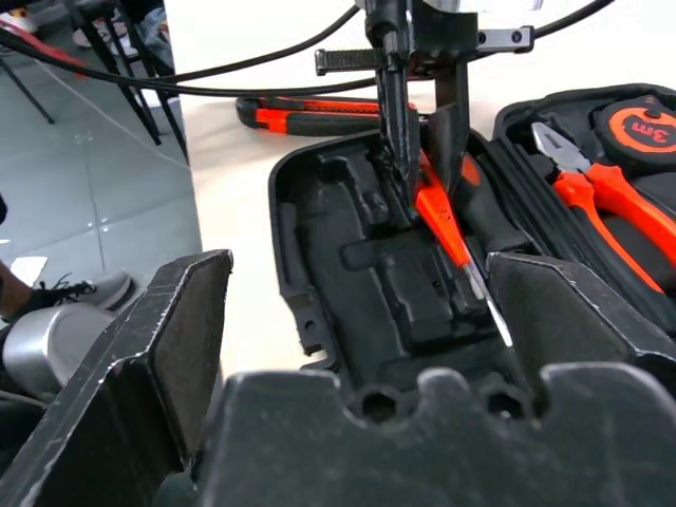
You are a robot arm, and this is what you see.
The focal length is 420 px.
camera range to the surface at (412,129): 21.4 centimetres
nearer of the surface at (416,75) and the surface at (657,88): the surface at (416,75)
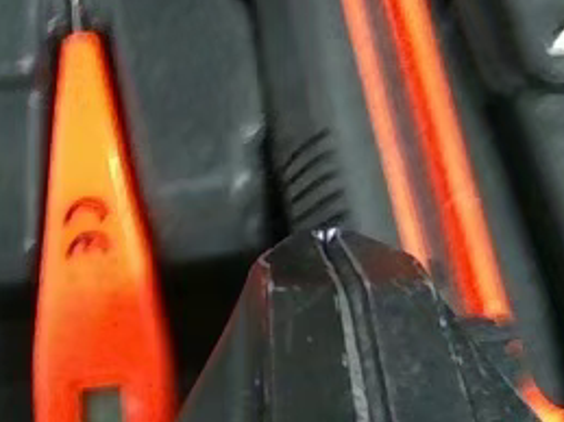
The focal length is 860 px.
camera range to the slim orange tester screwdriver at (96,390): 10.3 centimetres
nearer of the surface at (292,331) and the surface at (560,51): the surface at (292,331)
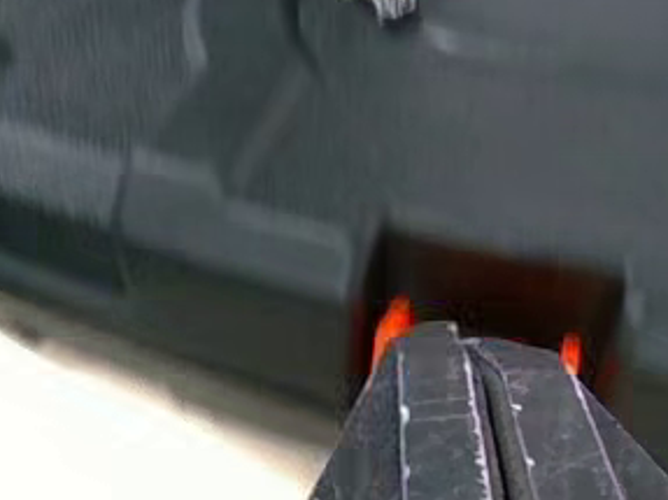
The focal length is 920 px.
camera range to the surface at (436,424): 7.1 centimetres
